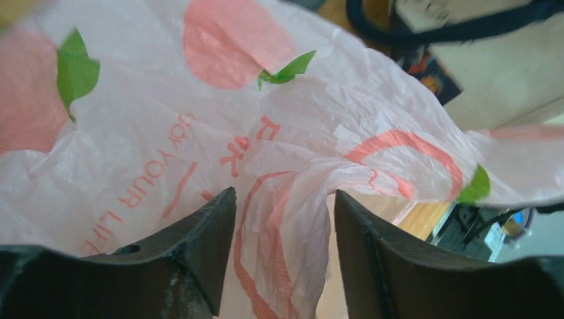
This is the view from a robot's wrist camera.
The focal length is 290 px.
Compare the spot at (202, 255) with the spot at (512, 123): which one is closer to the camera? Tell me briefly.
That would be the spot at (202, 255).
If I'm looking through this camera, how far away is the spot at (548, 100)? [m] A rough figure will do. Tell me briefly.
0.25 m or so.
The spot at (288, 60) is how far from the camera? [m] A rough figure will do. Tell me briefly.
I'd estimate 0.19 m.
